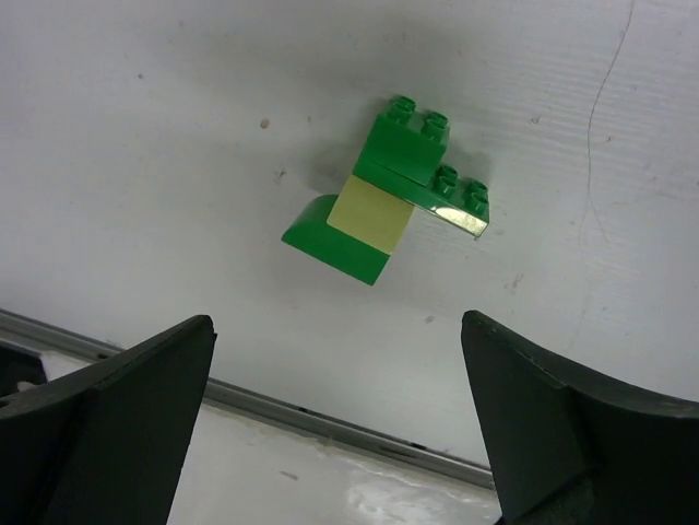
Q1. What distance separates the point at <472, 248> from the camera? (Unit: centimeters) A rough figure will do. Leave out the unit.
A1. 23

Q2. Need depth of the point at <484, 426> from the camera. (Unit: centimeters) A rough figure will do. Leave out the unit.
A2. 13

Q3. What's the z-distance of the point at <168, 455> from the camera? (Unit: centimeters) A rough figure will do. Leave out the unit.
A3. 11

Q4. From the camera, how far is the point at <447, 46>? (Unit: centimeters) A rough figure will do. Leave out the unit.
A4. 18

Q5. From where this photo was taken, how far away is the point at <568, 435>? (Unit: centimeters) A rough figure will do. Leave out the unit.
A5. 8

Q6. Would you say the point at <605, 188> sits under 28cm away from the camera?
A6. yes

